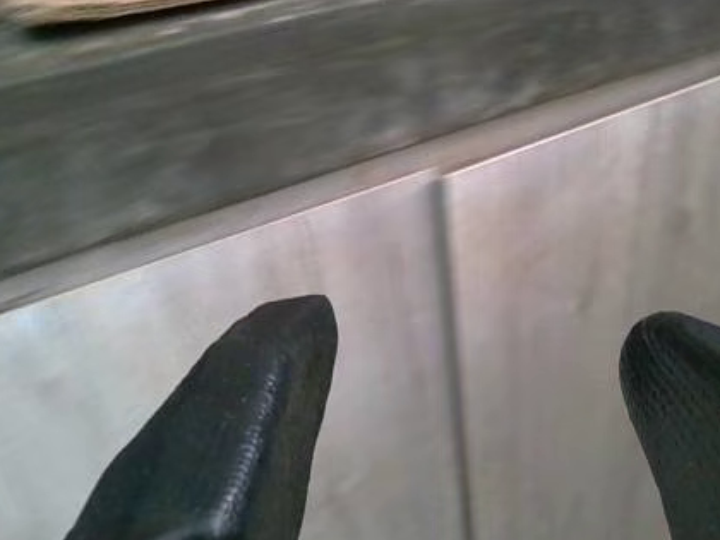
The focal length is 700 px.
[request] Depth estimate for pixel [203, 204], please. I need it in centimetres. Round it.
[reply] About 32 centimetres.
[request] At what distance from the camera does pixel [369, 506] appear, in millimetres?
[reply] About 481 millimetres.
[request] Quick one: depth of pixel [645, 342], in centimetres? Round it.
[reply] About 9 centimetres.
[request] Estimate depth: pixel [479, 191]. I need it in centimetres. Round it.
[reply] About 38 centimetres.
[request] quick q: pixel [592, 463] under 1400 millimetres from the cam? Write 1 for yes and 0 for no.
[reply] 1
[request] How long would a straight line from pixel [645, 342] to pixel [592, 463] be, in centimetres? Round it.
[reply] About 54 centimetres.
